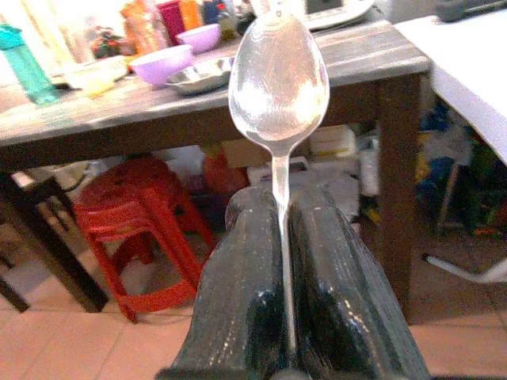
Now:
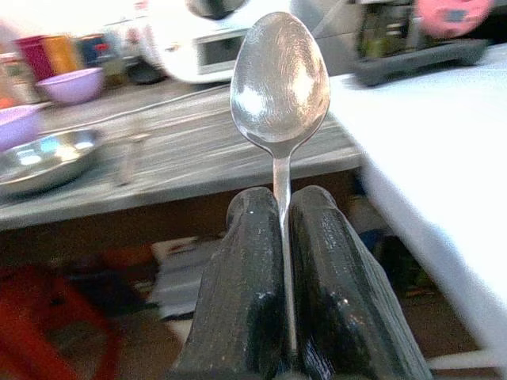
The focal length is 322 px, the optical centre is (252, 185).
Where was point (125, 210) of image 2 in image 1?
hidden
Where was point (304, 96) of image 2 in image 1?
moved
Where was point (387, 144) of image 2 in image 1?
[451, 52]
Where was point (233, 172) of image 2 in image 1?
[335, 75]
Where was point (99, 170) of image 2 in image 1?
hidden
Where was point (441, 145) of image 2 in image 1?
[494, 49]
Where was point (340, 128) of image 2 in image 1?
[417, 48]
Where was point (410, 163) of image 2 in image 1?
[464, 59]
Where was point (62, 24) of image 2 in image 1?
out of view
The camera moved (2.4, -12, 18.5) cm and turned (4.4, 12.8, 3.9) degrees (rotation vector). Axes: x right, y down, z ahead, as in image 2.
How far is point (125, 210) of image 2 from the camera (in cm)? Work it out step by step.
Same point in image 1: hidden, so can't triangulate
Estimated depth ≈ 33.8 cm
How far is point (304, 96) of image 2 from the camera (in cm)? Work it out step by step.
Same point in image 1: it moved, so can't triangulate
Estimated depth ≈ 11.6 cm
